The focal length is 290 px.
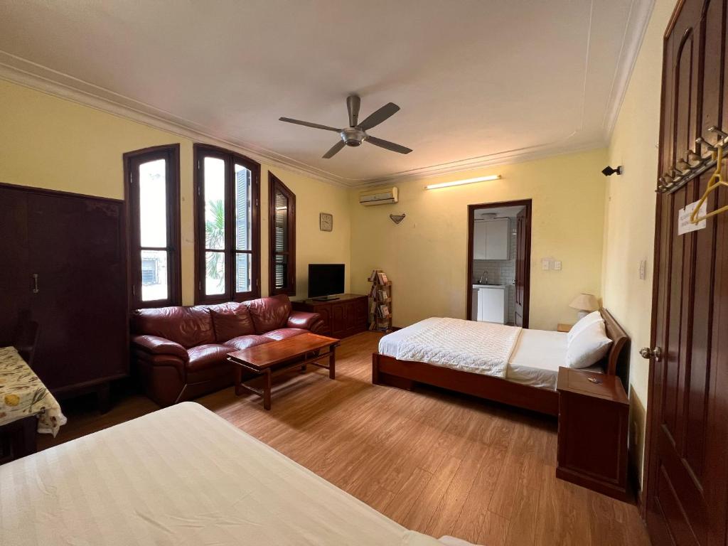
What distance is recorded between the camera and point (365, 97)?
8.92 feet

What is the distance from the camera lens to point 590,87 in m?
2.56

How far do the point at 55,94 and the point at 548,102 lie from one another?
14.8ft

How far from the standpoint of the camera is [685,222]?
1074 mm

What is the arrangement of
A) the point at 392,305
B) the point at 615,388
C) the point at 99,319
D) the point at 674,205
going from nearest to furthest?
the point at 674,205, the point at 615,388, the point at 99,319, the point at 392,305

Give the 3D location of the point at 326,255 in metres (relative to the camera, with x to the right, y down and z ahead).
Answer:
(-0.72, -0.33, 5.57)

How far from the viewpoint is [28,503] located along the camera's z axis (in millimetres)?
894

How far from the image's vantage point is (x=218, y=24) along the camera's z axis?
6.24 ft

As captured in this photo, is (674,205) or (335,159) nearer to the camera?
(674,205)

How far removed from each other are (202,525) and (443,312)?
4582 millimetres

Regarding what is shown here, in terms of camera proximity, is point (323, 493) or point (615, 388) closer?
point (323, 493)

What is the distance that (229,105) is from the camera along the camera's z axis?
2.91 metres

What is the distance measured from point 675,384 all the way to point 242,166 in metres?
4.62

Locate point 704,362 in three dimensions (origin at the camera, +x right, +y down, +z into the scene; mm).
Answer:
(1097, 287, 935)

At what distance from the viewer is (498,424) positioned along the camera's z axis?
8.04 ft

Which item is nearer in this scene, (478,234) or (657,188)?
(657,188)

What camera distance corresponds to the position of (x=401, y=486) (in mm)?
1773

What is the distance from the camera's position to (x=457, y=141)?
374 centimetres

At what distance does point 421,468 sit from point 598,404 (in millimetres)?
1153

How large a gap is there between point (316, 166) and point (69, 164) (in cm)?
302

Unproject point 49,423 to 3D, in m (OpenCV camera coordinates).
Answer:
(-1.56, 0.75, 1.44)

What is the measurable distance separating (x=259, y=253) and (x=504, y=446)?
3753 mm

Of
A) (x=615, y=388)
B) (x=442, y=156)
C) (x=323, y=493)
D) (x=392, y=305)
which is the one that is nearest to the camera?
(x=323, y=493)
